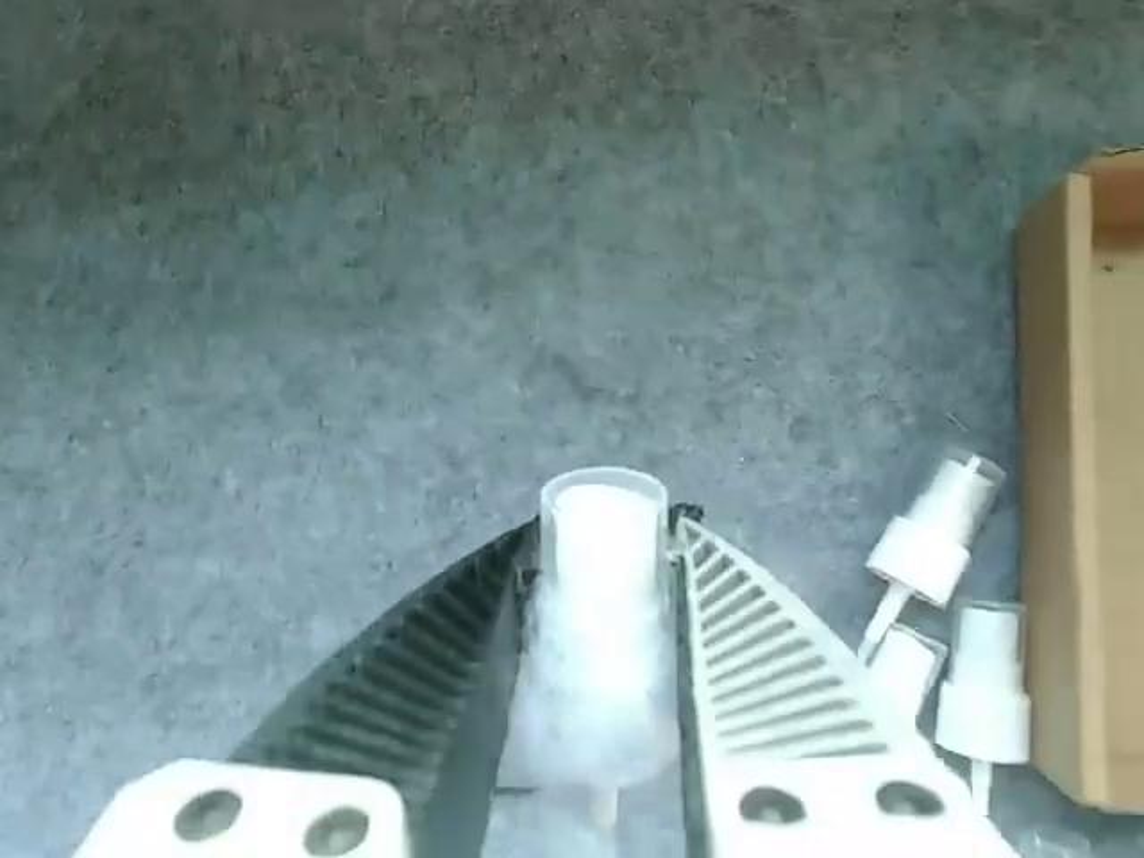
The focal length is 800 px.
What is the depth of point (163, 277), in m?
0.281
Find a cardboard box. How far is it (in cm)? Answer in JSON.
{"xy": [1082, 240], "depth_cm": 19.1}
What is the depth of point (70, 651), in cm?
28.2
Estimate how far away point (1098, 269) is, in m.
0.226
